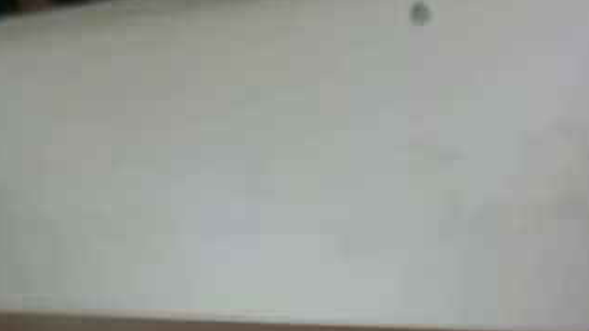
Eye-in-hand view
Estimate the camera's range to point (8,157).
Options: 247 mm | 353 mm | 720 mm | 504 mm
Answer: 720 mm
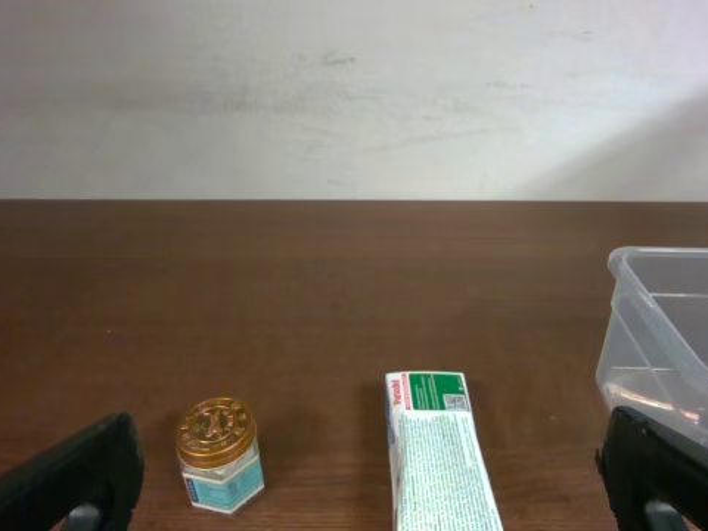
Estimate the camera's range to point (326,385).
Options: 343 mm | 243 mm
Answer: 343 mm
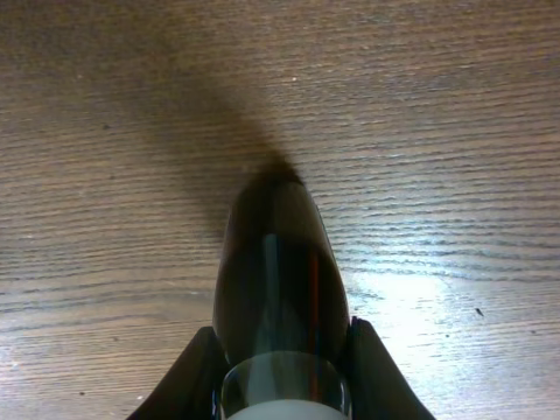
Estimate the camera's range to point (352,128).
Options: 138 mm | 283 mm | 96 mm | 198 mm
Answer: 138 mm
